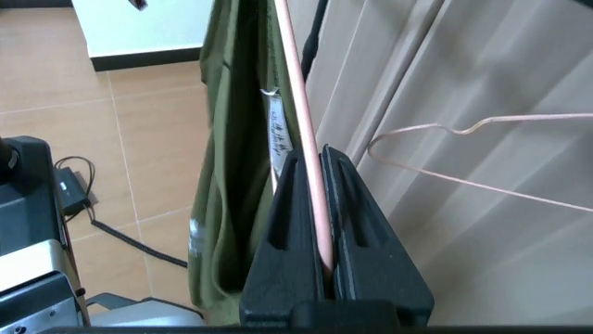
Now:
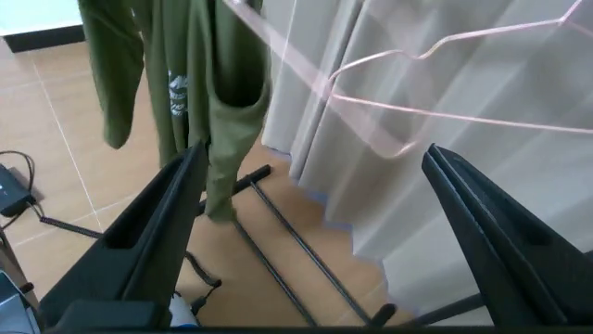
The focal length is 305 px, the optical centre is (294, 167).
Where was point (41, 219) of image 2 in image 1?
[92, 221]
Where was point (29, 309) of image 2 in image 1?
[79, 312]
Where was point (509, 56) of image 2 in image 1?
[557, 130]
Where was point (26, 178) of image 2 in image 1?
[86, 182]
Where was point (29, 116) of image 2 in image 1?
[97, 127]
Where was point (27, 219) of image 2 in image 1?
[81, 220]
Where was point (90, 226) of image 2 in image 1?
[131, 235]
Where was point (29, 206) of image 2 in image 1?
[84, 208]
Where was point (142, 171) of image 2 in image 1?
[184, 189]
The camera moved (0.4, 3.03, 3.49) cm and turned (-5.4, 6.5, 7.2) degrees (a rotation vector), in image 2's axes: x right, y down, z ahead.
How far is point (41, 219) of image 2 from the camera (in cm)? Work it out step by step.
Same point in image 1: (92, 221)
Lens distortion: small
Without the rotation = (92, 221) rotated by (5.4, -6.5, -7.2) degrees = (50, 224)
Disparity in x = 50 - 41 = 9 px, too small to triangulate
Depth by eye ~ 110.0 cm
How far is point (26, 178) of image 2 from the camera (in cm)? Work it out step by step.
Same point in image 1: (86, 182)
Lens distortion: small
Without the rotation = (86, 182) rotated by (5.4, -6.5, -7.2) degrees = (34, 184)
Disparity in x = 34 - 26 = 8 px, too small to triangulate
Depth by eye ~ 118.4 cm
